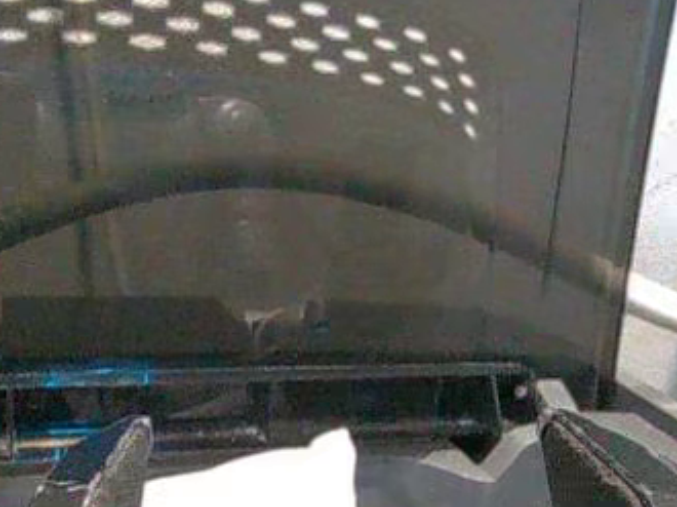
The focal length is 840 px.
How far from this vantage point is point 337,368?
36.0 centimetres

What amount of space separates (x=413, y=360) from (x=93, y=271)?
149 mm

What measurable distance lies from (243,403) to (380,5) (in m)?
0.168

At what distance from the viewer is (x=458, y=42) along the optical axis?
0.354 metres

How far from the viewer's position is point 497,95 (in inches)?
14.43

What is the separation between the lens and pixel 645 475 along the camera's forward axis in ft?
0.299

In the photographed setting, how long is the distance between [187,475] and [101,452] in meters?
0.232

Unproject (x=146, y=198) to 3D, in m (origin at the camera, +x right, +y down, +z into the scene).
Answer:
(-0.076, -0.022, 0.328)

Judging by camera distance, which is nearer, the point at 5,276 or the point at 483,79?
the point at 5,276

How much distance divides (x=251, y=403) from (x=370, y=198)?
0.329 feet

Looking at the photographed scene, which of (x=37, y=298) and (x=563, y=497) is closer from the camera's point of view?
(x=563, y=497)

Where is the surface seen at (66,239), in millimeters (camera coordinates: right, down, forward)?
(-107, -6, 321)

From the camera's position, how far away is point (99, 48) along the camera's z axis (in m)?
0.306

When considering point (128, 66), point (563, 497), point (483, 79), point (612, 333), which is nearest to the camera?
point (563, 497)

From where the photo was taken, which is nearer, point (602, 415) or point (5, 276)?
point (5, 276)

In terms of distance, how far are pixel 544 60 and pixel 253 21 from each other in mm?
126

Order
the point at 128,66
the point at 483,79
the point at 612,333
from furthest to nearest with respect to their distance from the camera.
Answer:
the point at 612,333 → the point at 483,79 → the point at 128,66

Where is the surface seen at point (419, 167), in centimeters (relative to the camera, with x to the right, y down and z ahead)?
(3.3, -3.5, 36.5)

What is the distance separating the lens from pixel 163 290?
34.1cm

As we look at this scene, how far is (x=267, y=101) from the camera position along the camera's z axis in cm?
33.4

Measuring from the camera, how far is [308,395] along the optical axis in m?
0.355

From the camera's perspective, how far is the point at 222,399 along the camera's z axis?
34.1cm

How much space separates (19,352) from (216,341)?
83 millimetres
